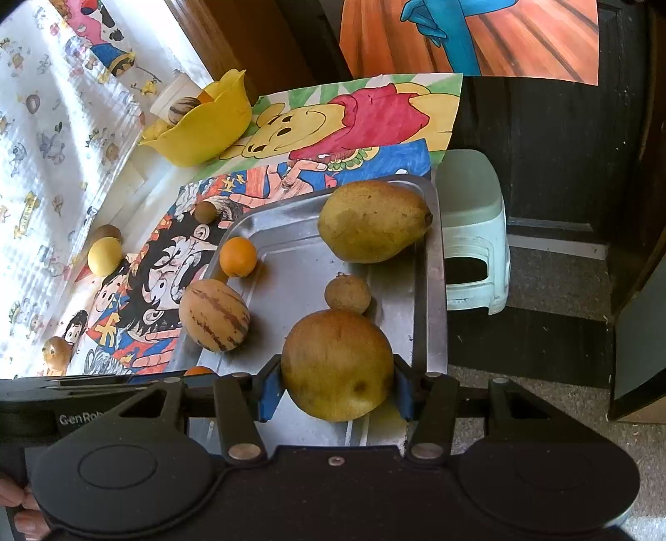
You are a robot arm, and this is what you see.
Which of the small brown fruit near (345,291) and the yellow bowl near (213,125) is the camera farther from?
The yellow bowl.
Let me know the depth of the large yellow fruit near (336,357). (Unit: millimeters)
107 mm.
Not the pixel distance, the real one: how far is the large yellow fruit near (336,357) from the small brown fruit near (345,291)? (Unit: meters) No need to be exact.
0.08 m.
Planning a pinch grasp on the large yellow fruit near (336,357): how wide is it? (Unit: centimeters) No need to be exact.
4 cm.
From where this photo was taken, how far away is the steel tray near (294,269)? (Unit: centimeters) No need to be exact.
24 cm.
